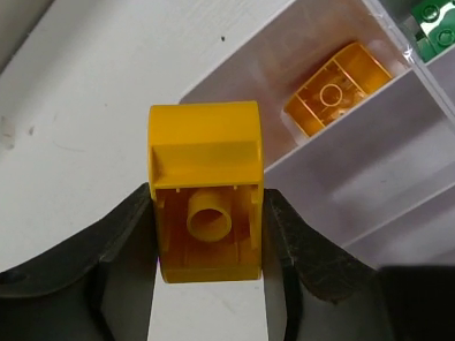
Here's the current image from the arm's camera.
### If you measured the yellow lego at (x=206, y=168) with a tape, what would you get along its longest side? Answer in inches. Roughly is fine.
I'd guess 2 in.

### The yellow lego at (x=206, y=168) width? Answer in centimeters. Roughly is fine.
Probably around 3 cm.

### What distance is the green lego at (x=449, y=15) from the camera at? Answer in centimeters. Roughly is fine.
That's 24 cm.

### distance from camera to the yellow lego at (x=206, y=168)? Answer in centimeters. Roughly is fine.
Maybe 13 cm.

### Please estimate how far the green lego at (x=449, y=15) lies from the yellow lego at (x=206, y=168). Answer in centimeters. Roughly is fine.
Close to 18 cm.

